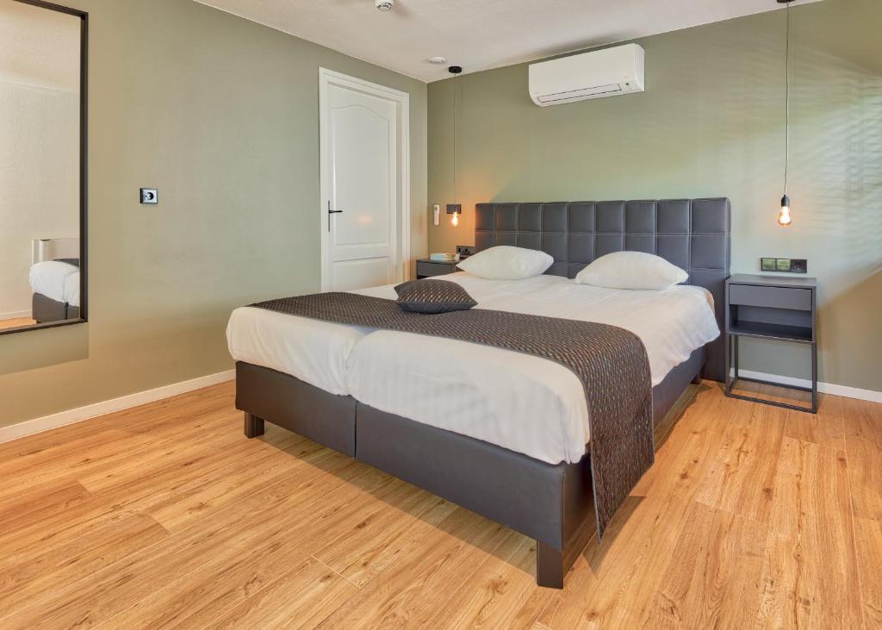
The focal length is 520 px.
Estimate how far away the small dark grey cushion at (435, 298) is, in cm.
240.4
